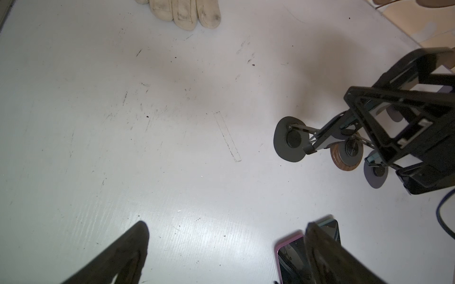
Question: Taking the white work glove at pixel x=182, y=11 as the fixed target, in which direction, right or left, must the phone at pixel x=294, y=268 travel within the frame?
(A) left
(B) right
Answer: A

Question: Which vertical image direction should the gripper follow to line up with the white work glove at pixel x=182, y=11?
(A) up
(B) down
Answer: A

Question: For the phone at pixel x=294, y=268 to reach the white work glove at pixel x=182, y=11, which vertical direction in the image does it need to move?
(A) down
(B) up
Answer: B

